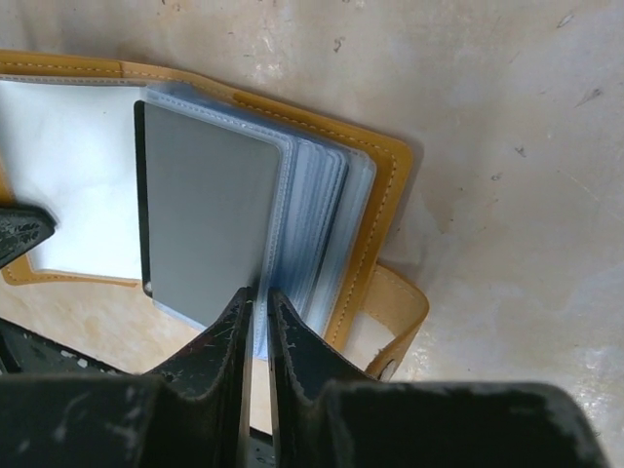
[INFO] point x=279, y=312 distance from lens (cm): 11.4
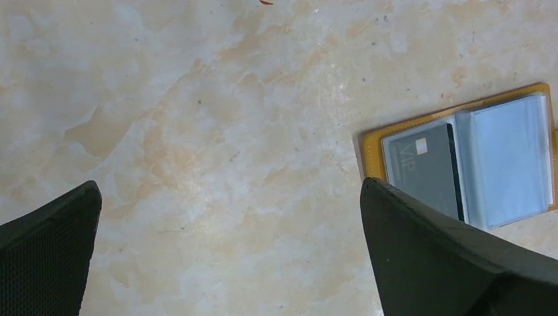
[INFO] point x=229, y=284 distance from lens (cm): 31.9
